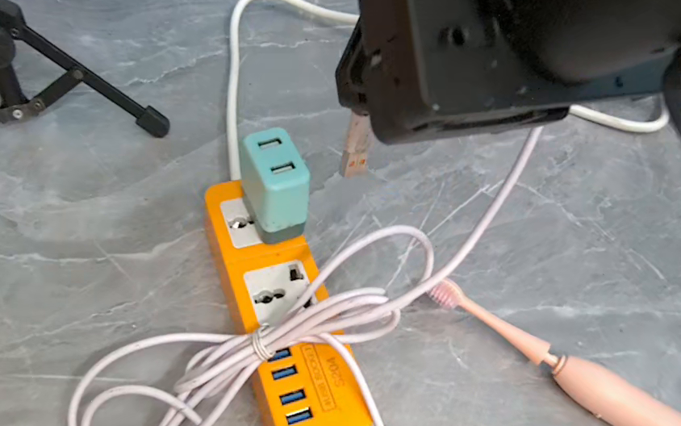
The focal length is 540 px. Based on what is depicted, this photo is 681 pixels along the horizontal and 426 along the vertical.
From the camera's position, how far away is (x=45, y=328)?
284mm

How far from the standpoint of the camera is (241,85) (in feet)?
1.430

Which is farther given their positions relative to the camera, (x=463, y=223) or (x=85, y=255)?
(x=463, y=223)

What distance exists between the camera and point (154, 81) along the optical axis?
0.423 metres

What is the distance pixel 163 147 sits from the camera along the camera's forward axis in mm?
382

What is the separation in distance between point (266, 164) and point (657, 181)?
0.321 metres

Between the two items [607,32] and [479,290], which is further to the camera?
[479,290]

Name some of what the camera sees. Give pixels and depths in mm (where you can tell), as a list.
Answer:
- teal USB adapter (276, 182): 273 mm
- charging cable (212, 370)
- USB plug (356, 156)
- electric toothbrush (632, 412): 292 mm

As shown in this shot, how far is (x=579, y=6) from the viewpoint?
123mm

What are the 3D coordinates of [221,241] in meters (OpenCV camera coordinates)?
(-0.068, 0.016, 0.301)

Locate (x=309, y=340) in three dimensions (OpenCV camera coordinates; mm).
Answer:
(-17, 61, 271)

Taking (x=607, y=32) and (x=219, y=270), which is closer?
(x=607, y=32)

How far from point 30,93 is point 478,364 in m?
0.359

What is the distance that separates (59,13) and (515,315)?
42.5 cm

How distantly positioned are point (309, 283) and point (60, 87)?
205 millimetres

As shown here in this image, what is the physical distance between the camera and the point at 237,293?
0.927 feet

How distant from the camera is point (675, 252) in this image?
395 mm

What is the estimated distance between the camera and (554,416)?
0.992 ft
